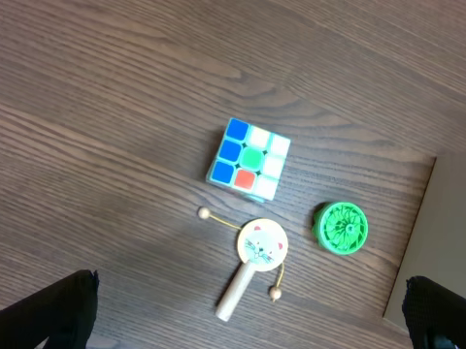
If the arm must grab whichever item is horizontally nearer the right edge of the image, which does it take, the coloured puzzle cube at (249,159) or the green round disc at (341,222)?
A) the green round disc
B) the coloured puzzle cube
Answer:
A
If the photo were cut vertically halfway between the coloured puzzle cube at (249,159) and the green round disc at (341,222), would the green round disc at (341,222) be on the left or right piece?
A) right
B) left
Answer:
A
